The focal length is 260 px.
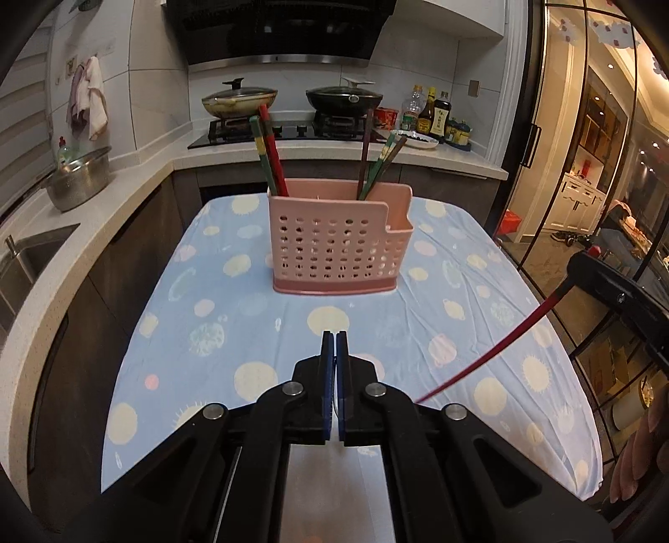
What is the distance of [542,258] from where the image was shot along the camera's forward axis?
200.8 centimetres

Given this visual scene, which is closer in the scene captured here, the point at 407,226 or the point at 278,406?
the point at 278,406

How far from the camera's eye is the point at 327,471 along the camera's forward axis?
7.40 inches

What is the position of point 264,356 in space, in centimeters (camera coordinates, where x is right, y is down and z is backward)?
(-8.2, 9.9, -27.8)

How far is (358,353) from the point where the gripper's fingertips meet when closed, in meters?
0.179

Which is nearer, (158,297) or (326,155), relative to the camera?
(158,297)

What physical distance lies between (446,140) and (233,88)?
3.331 feet

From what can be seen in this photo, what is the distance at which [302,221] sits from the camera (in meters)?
0.287

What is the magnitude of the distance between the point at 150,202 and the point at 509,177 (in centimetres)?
138.3

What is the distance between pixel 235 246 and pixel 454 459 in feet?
1.436

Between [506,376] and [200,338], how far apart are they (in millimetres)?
406

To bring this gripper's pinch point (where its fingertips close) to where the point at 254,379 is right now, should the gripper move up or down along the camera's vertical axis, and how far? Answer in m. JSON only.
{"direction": "down", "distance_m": 0.085}

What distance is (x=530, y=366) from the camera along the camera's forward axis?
0.282 metres

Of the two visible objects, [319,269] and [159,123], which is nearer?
[319,269]

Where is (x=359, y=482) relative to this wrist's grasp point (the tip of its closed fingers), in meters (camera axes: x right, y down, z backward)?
(0.023, 0.164, -0.050)

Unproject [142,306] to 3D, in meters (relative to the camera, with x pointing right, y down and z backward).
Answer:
(-0.506, 0.095, -0.534)

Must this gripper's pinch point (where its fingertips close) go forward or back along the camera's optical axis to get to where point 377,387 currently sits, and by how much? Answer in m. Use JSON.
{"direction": "back", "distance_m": 0.052}

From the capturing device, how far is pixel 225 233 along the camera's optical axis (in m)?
0.451

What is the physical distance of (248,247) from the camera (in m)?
0.423

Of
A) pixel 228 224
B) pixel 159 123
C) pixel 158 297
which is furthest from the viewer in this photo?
pixel 159 123

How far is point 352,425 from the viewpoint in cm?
6.6

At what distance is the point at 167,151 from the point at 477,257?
104.8cm

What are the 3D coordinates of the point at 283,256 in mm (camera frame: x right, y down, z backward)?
(-65, -19, -325)

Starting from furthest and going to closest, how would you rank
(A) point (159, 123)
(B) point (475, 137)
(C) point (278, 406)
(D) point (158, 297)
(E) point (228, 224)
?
1. (B) point (475, 137)
2. (A) point (159, 123)
3. (E) point (228, 224)
4. (D) point (158, 297)
5. (C) point (278, 406)

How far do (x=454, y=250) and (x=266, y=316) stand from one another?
1.258 ft

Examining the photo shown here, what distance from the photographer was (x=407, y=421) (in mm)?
62

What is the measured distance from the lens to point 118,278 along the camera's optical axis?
0.432 meters
